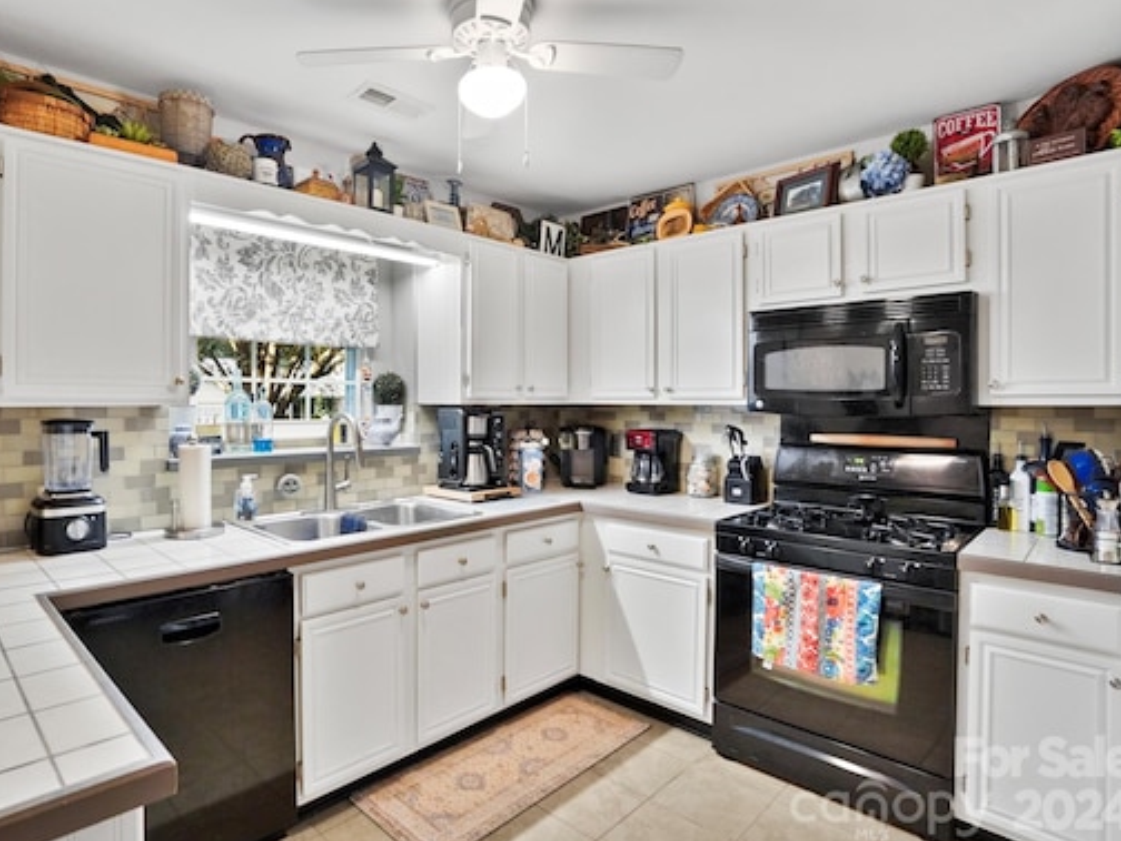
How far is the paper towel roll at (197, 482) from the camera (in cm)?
228.7
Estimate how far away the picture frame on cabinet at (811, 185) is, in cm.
280.7
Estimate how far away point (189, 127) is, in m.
2.264
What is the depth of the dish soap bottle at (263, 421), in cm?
278.2
